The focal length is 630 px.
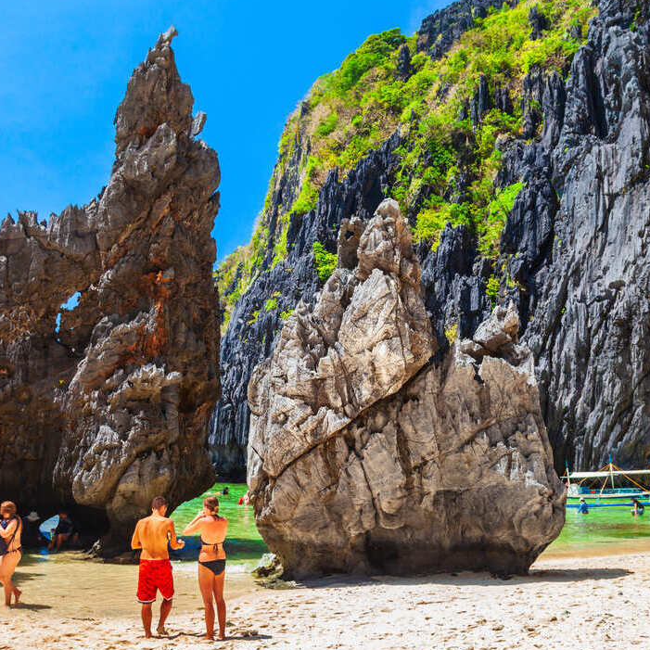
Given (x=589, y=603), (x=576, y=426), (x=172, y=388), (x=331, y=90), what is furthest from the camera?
(x=331, y=90)

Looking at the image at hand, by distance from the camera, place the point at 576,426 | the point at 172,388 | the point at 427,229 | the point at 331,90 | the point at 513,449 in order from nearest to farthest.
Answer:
the point at 513,449 < the point at 172,388 < the point at 576,426 < the point at 427,229 < the point at 331,90

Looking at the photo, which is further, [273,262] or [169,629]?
[273,262]

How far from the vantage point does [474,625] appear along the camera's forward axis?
7051 millimetres

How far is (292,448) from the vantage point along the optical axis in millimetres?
11250

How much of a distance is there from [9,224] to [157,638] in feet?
50.8

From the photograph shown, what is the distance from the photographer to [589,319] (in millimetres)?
38748

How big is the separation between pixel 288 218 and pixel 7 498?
57.4 m

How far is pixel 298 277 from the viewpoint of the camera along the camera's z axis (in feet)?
206

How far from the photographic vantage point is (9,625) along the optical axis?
8331 mm

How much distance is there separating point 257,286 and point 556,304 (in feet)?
123

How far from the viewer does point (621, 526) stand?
2278 cm

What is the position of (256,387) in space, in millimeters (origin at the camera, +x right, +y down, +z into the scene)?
(-1374, 1247, 12729)

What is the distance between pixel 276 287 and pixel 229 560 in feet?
172

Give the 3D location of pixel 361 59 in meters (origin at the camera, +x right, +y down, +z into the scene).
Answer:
(4.29, -31.29, 74.70)

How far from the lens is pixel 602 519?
83.3ft

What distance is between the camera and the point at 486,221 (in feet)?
172

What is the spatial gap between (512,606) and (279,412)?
5229 millimetres

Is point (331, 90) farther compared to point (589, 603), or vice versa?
point (331, 90)

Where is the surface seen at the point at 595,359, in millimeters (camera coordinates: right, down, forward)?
(16326, 2067, 37705)

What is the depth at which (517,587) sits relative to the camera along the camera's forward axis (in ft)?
30.9

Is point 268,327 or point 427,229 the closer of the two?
point 427,229

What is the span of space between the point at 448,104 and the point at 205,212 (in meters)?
46.7
